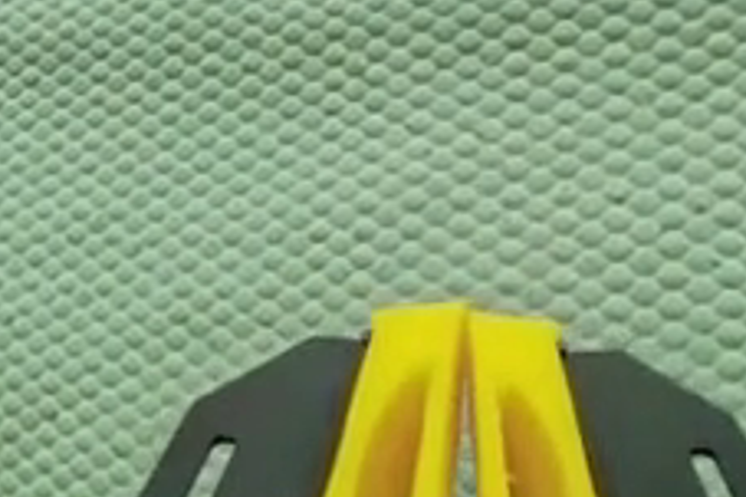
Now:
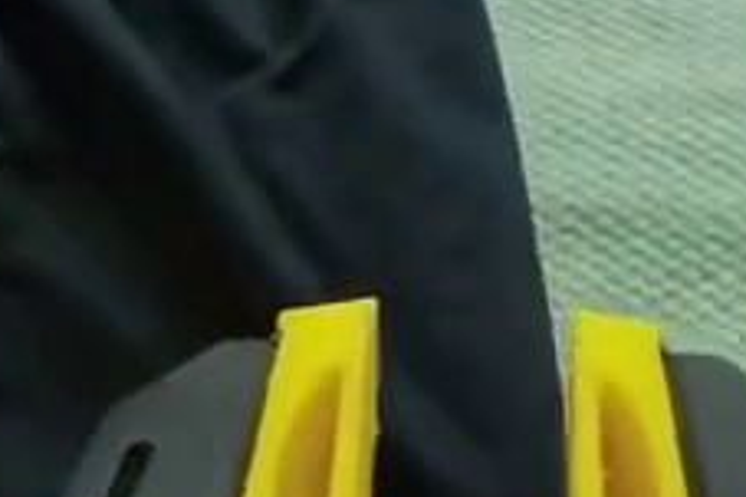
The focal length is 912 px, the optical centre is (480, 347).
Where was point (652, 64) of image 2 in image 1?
out of view
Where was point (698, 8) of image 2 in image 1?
out of view
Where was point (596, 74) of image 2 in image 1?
out of view
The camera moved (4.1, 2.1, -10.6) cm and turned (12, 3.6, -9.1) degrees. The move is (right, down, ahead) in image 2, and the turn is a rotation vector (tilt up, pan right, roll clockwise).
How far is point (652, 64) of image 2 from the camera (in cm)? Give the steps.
Same point in image 1: out of view, so can't triangulate
Depth ≈ 37.9 cm
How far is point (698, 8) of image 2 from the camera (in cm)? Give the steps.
Same point in image 1: out of view, so can't triangulate
Depth ≈ 38.6 cm
